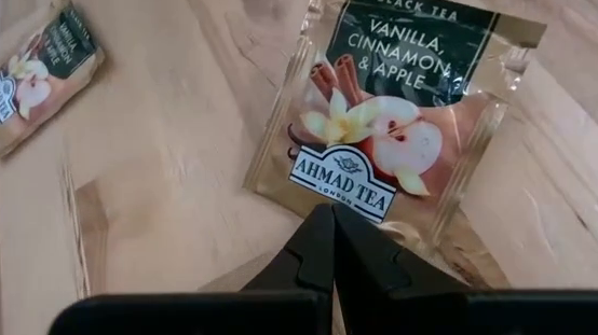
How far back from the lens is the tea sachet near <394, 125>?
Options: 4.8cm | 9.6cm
9.6cm
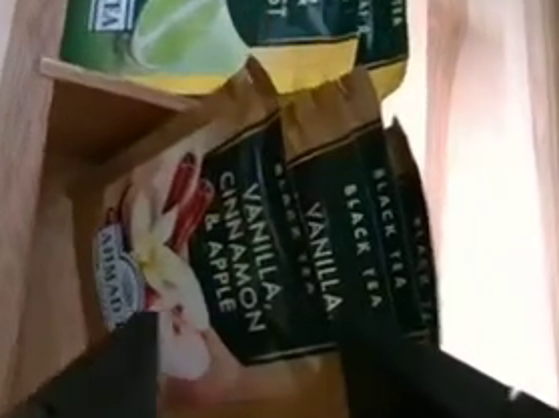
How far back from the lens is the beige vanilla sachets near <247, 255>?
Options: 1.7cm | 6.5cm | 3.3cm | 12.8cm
12.8cm
